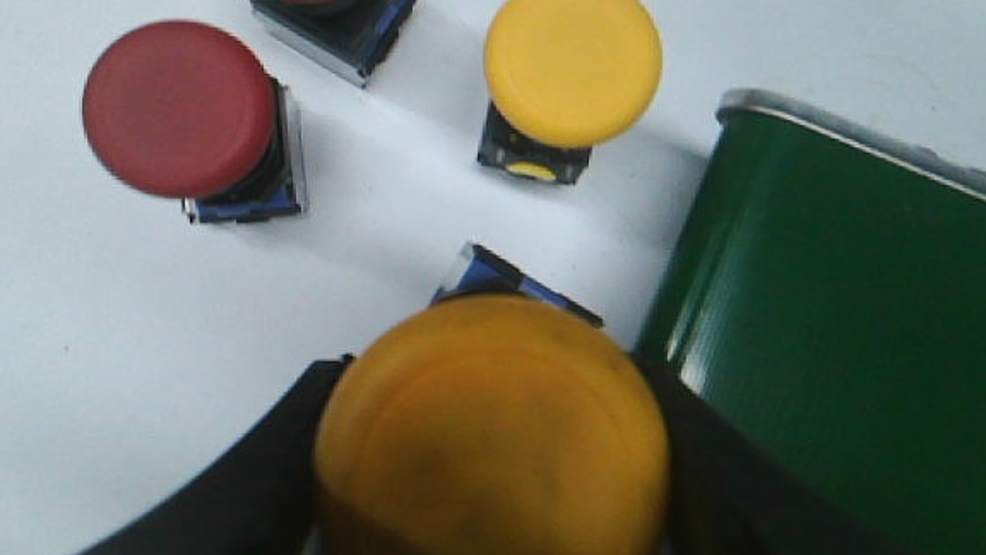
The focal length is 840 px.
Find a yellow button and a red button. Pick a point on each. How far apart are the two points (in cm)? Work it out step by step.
Yellow button: pixel (572, 47), depth ~ 17.7 cm
Red button: pixel (180, 107), depth ~ 17.0 cm
Offset in the image plane ~ 8.1 cm
Depth offset = 17.7 - 17.0 = 0.7 cm
Straight-line distance = sqrt(offset in the image plane**2 + depth offset**2) = sqrt(8.1**2 + 0.7**2) = 8.1 cm
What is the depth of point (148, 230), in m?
0.242
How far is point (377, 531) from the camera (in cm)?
9.1
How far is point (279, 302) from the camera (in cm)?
24.2
